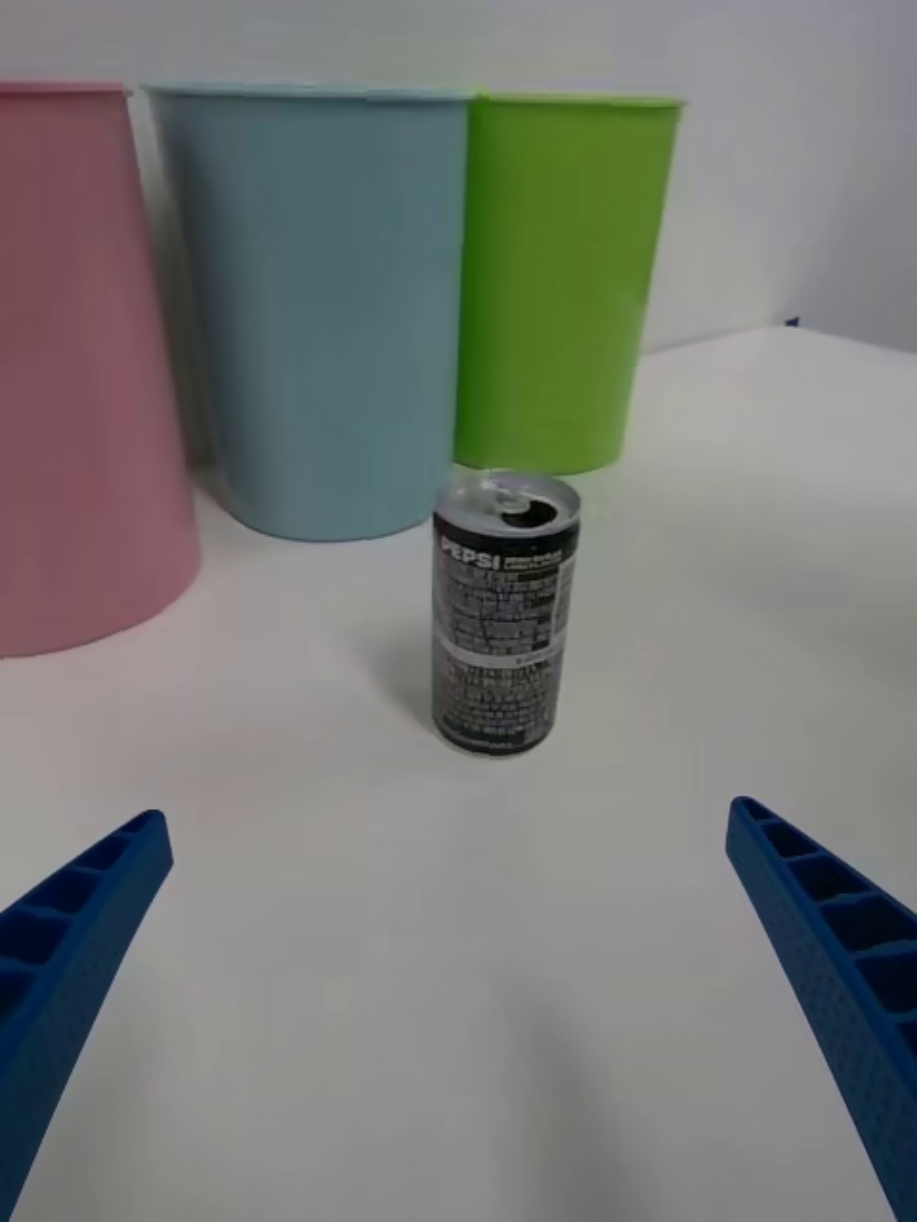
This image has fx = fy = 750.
The depth of the pink bin at (75, 365) is 11.8 inches.
The depth of the lime green bin at (562, 275) is 17.8 inches.
The depth of the light blue bin at (316, 308) is 14.5 inches.
The depth of the small dark grey aluminum can is 10.3 inches.
Measured across, the small dark grey aluminum can comes to 2.0 inches.
The straight-line distance between the pink bin at (75, 365) and the small dark grey aluminum can at (505, 613) is 7.9 inches.
